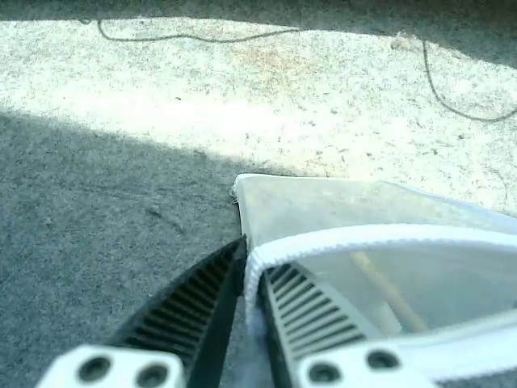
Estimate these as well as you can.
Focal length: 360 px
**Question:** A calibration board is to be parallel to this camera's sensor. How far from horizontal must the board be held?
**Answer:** 14°.

